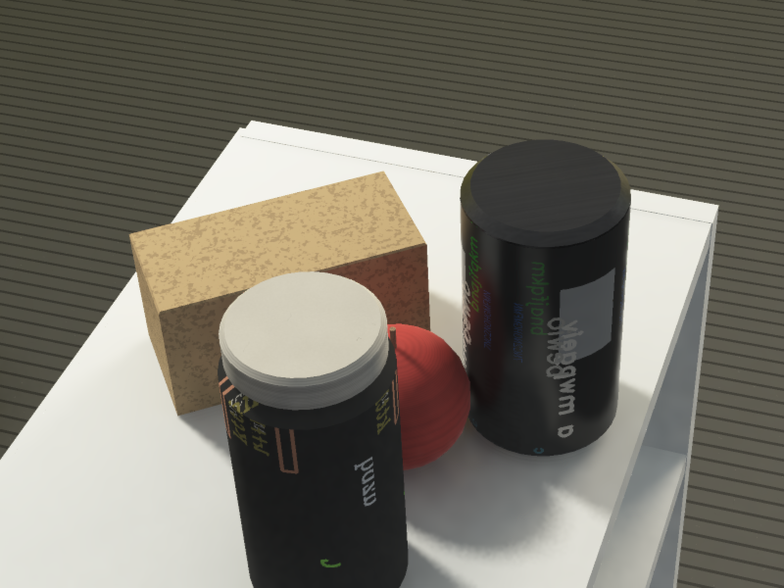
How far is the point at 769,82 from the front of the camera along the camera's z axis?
2.823 meters

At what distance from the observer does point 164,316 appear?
68.1 cm

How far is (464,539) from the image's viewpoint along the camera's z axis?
661 millimetres

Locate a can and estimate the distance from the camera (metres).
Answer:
(543, 294), 0.628 metres

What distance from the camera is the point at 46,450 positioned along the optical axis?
709 millimetres

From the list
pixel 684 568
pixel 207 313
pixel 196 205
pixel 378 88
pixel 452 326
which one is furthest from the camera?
pixel 378 88

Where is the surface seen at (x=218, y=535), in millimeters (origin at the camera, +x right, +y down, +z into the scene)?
(-71, 98, 668)

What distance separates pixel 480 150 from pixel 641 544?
1.885 meters

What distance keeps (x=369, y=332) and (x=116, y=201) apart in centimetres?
214.8

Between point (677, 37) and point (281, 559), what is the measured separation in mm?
2464

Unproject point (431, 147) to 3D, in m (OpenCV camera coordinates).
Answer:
(0.066, -0.243, 2.727)

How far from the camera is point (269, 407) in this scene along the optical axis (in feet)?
1.827

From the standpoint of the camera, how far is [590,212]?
2.034ft

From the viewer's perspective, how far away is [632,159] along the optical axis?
8.789ft

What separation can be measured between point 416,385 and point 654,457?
29.6 centimetres

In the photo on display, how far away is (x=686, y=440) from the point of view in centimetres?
90.5

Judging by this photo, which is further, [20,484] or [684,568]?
[684,568]

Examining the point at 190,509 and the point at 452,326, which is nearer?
the point at 190,509
